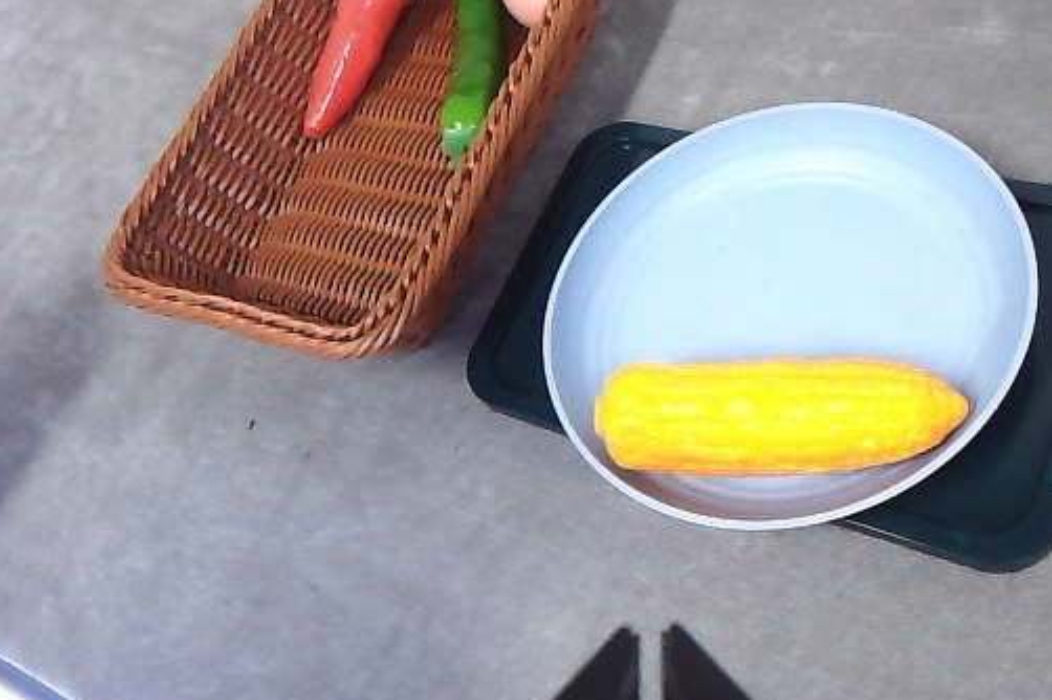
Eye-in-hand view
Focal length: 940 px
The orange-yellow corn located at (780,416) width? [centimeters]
4.3 cm, roughly.
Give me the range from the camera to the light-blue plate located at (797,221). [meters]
Estimated at 0.421 m.
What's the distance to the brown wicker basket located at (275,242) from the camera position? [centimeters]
About 51.7 cm.
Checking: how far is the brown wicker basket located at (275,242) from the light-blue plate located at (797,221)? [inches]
I'd say 11.3 in.
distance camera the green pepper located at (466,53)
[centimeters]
48.5 cm.
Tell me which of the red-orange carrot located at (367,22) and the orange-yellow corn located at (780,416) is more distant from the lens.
That's the red-orange carrot.
